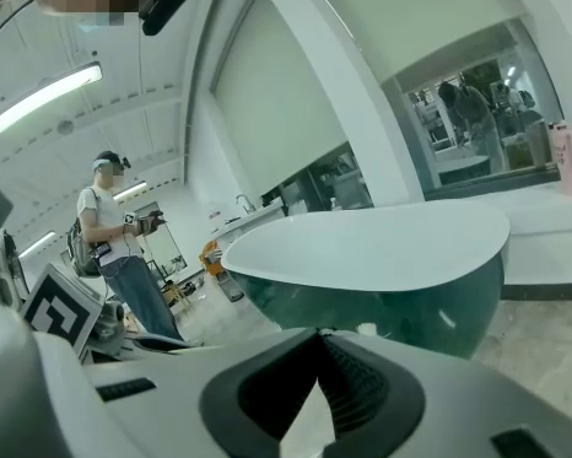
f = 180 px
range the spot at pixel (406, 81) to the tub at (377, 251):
92.2 centimeters
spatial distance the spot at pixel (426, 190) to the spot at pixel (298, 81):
111.0 centimeters
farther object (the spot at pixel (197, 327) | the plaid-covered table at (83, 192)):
not in frame
